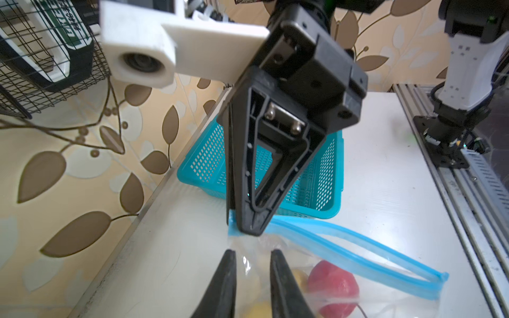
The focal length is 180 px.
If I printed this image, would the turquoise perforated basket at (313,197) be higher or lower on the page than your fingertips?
Higher

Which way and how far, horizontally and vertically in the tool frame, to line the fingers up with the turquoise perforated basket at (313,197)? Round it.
Right by 15 centimeters, then down by 19 centimeters

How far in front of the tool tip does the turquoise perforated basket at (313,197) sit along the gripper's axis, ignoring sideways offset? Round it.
About 29 centimeters

